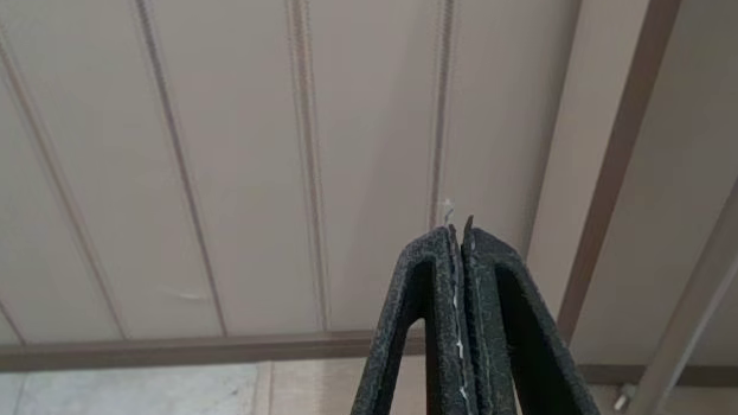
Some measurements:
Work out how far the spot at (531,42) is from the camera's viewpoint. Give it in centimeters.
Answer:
around 68.2 centimeters
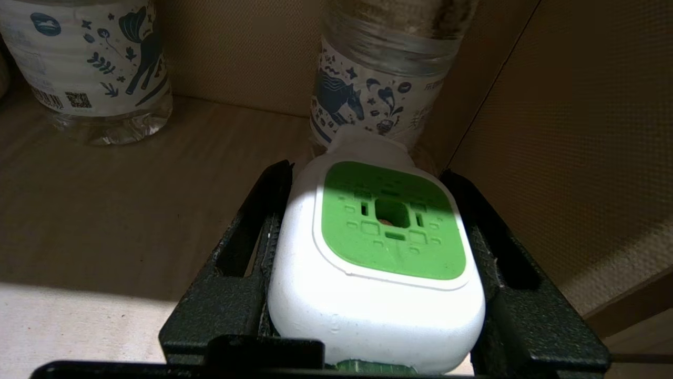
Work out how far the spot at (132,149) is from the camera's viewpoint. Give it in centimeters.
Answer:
around 21.1 centimeters
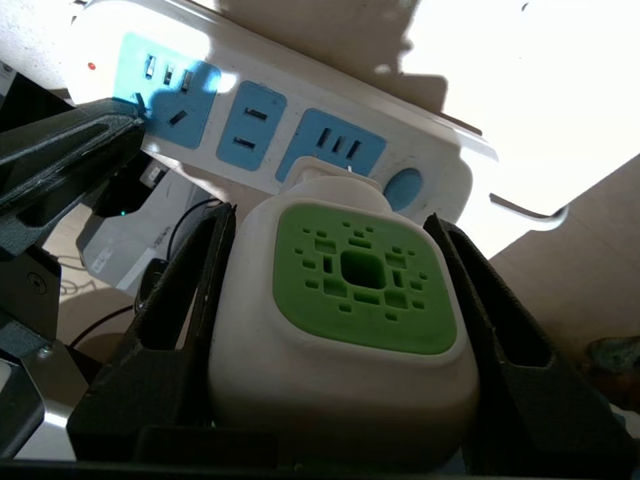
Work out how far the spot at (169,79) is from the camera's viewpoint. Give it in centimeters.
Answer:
around 14.9 centimeters
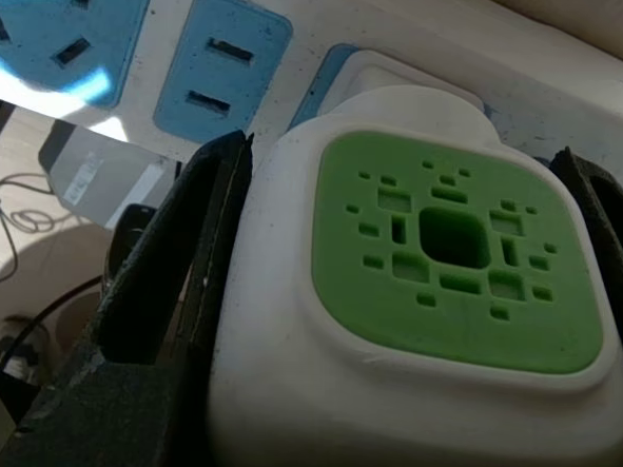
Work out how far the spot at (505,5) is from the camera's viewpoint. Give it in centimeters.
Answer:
around 14.2 centimeters
